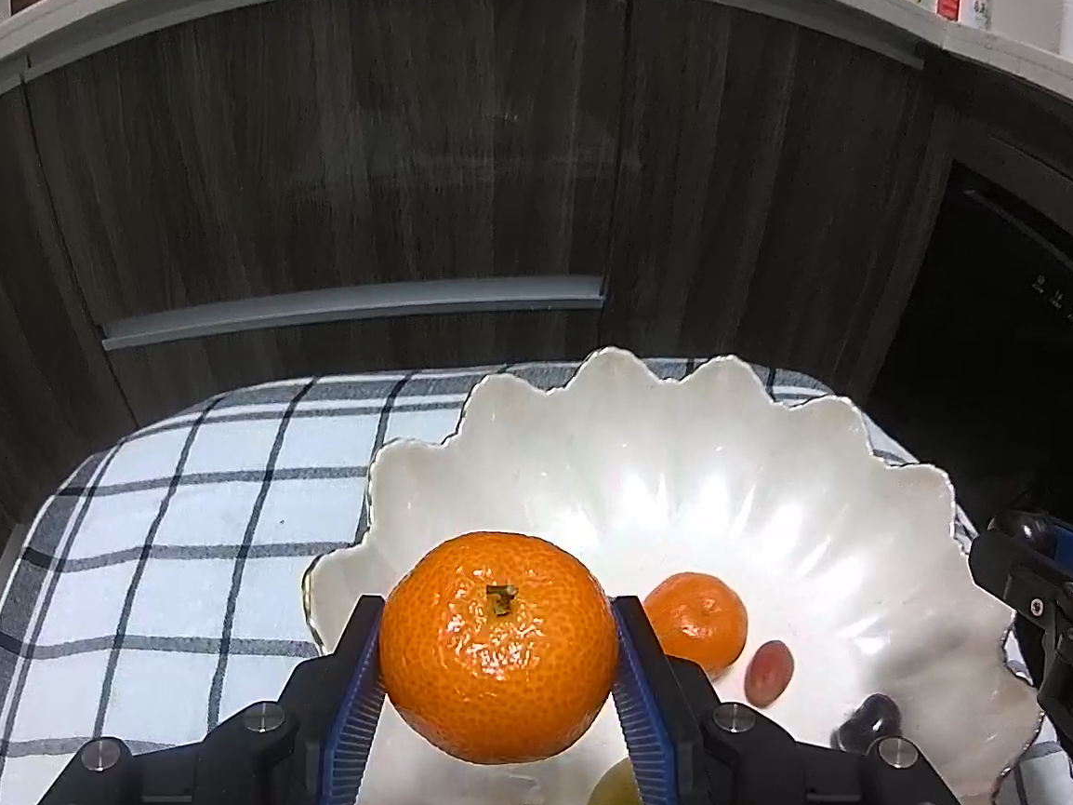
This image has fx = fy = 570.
### Rotate the picture 90 degrees anticlockwise: which edge, top or bottom, is the blue-checked cloth at x=150, y=610 now closer to?
bottom

### Which side of centre, left or right, is the only one the part of the blue-checked cloth at x=150, y=610 is absent from?
right

